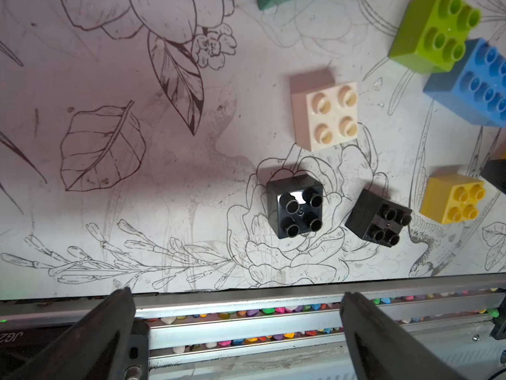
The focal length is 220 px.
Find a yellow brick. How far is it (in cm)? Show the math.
Pixel: (454, 193)
Opposite edges: (446, 224), (459, 175)
Size in the image = sqrt((459 - 446)**2 + (224 - 175)**2) = 51 px
Actual size ~ 3.9 cm
Distance from the camera = focal length * actual size / size in the image = 220 * 3.9 / 51 = 16.8 cm
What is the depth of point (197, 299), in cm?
17.0
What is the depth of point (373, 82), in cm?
14.8
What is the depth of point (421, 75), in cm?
15.5
